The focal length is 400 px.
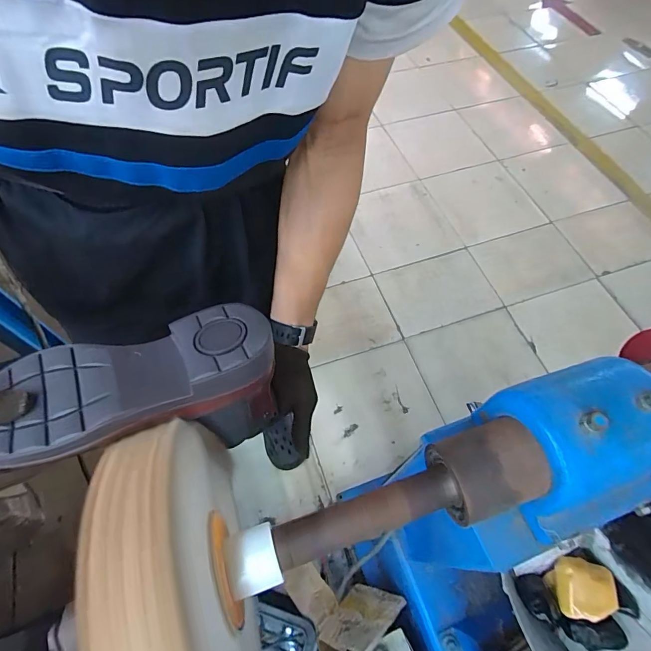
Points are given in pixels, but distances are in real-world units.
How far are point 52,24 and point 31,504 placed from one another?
3.991 ft

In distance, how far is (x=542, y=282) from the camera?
4.669ft

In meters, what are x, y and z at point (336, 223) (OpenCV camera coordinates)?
(0.012, -0.106, 0.411)

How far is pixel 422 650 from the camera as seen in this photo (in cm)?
70.7

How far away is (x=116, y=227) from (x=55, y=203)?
4.9 centimetres

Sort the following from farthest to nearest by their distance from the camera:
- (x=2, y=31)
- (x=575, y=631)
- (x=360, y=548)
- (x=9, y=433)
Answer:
(x=360, y=548), (x=575, y=631), (x=9, y=433), (x=2, y=31)

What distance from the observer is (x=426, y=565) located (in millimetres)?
710

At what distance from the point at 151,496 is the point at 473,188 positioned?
183.6 cm

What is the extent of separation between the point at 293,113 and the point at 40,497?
1.273 metres

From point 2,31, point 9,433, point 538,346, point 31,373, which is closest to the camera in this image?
point 2,31

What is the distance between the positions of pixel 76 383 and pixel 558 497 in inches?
15.88

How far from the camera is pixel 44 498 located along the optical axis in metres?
1.088

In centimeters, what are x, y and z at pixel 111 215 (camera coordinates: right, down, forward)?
(-18.9, -9.7, 35.1)

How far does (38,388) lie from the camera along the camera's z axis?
30.6 cm

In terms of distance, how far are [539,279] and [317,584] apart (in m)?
1.217

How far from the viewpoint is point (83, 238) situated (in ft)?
1.201

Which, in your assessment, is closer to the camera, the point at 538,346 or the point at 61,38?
the point at 61,38

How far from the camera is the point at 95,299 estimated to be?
43.1 cm

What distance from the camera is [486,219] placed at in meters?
1.631

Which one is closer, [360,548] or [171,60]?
[171,60]

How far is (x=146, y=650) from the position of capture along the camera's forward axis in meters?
0.199

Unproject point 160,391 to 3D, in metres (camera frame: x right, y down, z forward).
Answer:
(-0.128, 0.051, 0.308)

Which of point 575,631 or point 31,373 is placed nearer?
point 31,373
